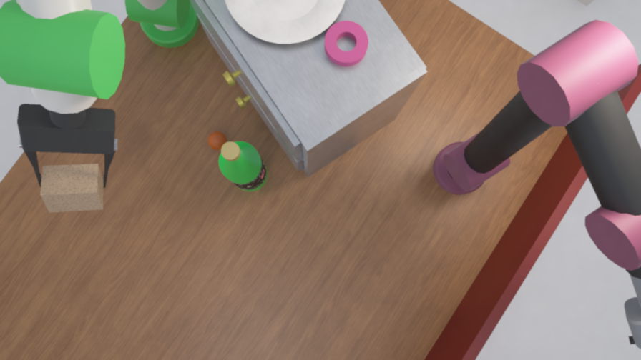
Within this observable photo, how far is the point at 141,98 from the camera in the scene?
119.6 centimetres

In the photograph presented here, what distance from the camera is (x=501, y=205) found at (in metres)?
1.184

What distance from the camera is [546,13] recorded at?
2079 millimetres

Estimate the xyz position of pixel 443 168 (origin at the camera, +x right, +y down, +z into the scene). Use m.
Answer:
(0.265, -0.025, 1.156)

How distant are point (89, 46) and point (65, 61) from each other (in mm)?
30

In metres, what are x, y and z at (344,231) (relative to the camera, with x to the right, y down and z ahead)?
(0.052, 0.113, 1.170)

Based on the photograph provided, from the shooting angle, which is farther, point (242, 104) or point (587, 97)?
point (242, 104)

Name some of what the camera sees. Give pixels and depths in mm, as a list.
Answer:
- ball (217, 140): 1148 mm
- bottle (242, 166): 952 mm
- box (72, 187): 829 mm

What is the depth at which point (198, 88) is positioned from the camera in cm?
120.1

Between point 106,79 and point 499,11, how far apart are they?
1.818 m

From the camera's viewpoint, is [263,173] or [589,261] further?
[589,261]

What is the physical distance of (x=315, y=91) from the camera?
0.859 m

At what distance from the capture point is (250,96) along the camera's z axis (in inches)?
43.05

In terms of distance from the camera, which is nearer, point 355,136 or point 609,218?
point 609,218

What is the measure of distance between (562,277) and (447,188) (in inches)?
41.83

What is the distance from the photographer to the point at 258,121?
1195mm

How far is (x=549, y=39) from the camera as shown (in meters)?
2.066

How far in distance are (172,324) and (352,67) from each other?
0.667 m
